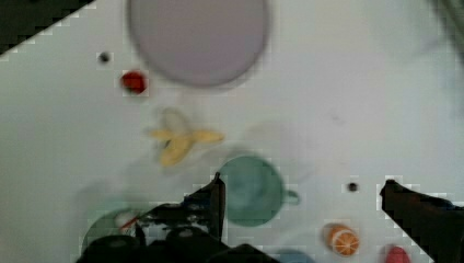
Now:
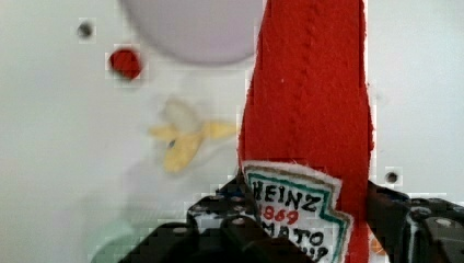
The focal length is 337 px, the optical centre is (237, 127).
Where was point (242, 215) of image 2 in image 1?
on the gripper
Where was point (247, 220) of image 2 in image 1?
on the gripper
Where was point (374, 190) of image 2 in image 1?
on the gripper
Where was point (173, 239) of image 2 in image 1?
on the gripper
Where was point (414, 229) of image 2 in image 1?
on the gripper
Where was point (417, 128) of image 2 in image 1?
[397, 127]
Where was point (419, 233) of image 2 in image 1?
on the gripper
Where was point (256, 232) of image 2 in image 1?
on the gripper
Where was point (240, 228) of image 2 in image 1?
on the gripper
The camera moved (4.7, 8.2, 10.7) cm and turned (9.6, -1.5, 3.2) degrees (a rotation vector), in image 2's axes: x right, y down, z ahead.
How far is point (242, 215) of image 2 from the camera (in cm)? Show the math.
Match in image 1: it moves with the camera, so can't triangulate
Estimated depth: about 11.4 cm
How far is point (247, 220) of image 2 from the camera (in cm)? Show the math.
Match in image 1: it moves with the camera, so can't triangulate
Estimated depth: about 11.1 cm
